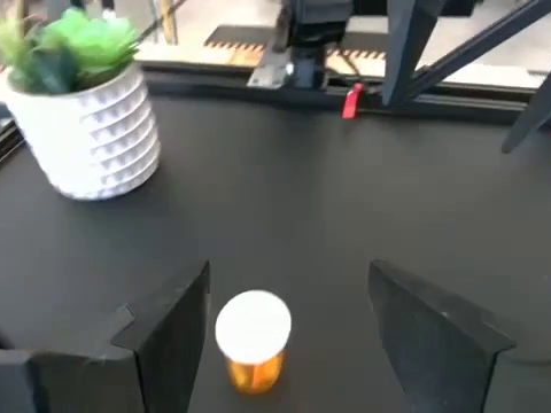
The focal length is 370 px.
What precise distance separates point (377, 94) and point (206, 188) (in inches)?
11.07

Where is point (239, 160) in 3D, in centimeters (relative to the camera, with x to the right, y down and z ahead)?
(-4.5, -5.7, 45.4)

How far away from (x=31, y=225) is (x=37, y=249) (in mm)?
38

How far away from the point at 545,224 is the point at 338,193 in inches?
8.24

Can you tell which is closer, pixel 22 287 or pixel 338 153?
pixel 22 287

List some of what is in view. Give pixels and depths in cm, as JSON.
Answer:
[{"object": "orange bottle", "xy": [254, 336], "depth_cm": 22.2}]

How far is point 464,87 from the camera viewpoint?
21.69 inches

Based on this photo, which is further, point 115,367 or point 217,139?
point 217,139

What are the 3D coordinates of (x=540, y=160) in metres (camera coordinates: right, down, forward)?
(0.321, -0.056, 0.464)

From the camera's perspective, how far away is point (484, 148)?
0.478 metres

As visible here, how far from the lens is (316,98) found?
21.22 inches

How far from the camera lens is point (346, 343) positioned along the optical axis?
0.291 metres

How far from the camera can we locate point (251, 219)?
15.07 inches

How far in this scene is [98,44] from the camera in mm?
331

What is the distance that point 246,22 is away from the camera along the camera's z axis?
311.4 cm

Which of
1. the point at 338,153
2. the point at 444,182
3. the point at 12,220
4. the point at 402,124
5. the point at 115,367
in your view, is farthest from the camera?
the point at 402,124

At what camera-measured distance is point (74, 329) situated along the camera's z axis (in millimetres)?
292

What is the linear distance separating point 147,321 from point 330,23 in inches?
19.30
